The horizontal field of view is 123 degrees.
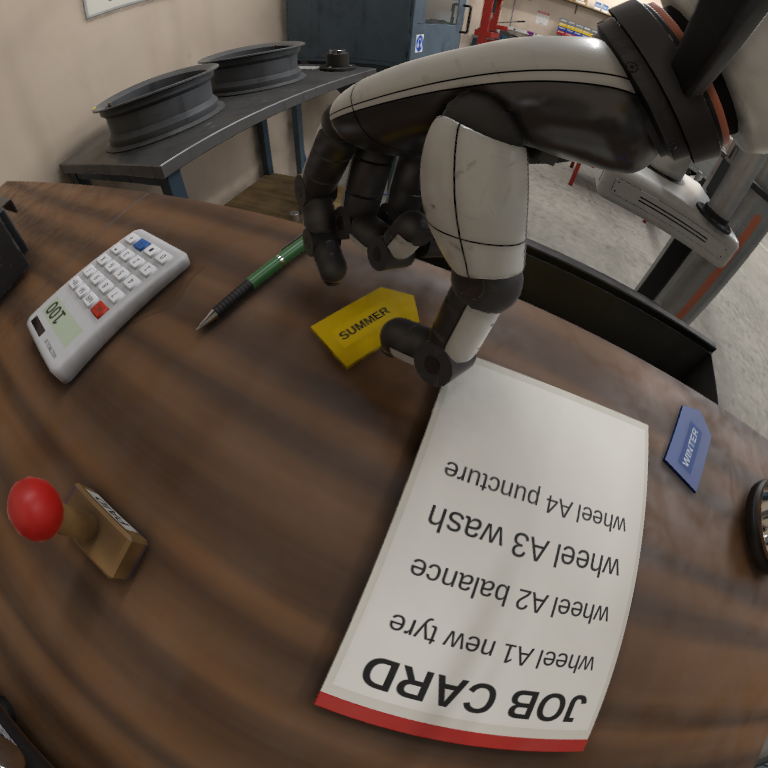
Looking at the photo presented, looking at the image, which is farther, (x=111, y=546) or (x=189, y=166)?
(x=189, y=166)

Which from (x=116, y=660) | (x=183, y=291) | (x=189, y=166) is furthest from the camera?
(x=189, y=166)

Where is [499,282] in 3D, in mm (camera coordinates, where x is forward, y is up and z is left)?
(134, 40, -46)

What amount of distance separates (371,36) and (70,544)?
5.912ft

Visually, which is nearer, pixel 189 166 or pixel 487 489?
pixel 487 489

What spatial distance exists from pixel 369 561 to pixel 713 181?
3.274ft

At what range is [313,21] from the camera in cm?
99.8

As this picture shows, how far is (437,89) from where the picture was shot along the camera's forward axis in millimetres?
98

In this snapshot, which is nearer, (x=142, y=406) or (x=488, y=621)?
(x=488, y=621)

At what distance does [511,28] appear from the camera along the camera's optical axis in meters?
3.791

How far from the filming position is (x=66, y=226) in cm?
30.3

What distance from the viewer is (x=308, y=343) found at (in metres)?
0.224

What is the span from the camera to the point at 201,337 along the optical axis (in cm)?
22.2

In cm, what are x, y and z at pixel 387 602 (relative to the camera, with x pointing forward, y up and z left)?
(14.4, -10.0, -0.2)

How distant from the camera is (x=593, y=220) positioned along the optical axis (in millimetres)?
1960

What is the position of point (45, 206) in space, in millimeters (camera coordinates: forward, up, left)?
(341, 286, 545)

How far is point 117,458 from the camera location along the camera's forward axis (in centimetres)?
17.5

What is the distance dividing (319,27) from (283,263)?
1.704 meters

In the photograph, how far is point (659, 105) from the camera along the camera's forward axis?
0.203 ft

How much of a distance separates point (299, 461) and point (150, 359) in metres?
0.132

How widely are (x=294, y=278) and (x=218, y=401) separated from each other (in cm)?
10.9

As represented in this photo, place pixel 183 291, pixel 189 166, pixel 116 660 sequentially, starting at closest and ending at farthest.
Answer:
pixel 116 660 < pixel 183 291 < pixel 189 166

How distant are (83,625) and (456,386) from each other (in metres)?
0.268
